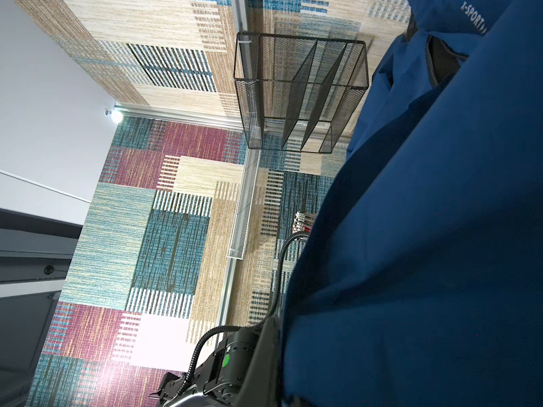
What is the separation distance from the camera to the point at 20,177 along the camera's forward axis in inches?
66.06

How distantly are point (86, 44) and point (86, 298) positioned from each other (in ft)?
2.405

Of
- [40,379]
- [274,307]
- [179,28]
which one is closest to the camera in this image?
[274,307]

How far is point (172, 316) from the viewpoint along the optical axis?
78.4cm

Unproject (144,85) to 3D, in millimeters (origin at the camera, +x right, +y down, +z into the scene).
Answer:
(-437, -383, 814)

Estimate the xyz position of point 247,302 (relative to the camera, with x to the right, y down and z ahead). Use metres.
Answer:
(-0.077, 0.316, 0.792)

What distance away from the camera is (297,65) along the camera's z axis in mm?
650

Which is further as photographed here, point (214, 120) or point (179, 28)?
point (214, 120)

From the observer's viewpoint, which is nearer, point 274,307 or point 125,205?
point 274,307

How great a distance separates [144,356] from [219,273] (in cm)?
32.3

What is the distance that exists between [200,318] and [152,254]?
0.267 m

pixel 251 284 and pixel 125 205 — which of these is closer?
pixel 251 284

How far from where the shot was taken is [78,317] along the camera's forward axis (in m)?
0.785

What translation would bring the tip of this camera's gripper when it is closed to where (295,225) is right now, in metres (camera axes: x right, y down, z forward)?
(0.069, 0.010, 0.584)

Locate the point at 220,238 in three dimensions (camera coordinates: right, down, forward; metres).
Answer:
(-0.183, 0.120, 0.845)

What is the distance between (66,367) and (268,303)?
2.120 feet

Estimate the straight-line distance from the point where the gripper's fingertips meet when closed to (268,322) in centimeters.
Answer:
1.2

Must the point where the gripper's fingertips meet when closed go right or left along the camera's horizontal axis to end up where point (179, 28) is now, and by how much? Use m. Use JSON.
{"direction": "left", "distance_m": 0.234}

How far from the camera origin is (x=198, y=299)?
796 mm

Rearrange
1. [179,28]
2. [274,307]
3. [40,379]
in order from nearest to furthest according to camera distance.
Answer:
[274,307], [179,28], [40,379]

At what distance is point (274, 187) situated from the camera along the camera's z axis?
2.924 feet

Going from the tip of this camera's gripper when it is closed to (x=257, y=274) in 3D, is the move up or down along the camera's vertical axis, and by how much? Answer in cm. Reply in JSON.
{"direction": "down", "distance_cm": 18.3}

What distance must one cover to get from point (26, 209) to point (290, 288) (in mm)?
2425

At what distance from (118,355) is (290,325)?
926 millimetres

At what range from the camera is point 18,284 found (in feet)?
5.725

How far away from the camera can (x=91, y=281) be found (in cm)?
81.1

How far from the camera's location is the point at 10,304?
251.4cm
